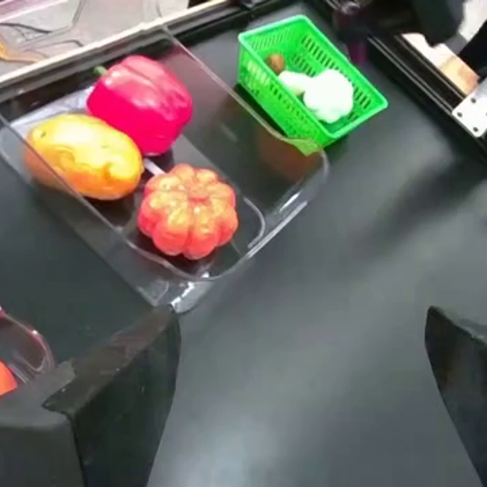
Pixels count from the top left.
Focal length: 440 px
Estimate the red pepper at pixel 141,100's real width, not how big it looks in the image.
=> about 77 millimetres
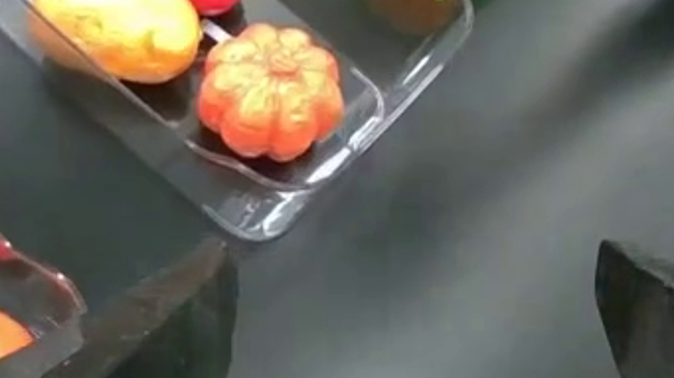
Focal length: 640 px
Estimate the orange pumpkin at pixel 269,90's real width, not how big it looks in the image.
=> about 77 millimetres
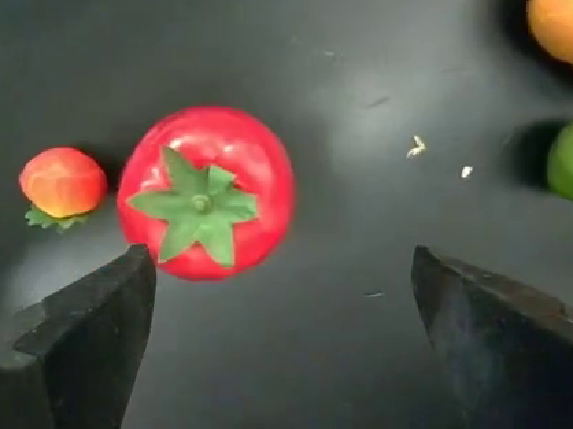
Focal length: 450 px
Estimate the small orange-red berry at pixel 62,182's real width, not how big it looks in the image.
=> about 32 millimetres
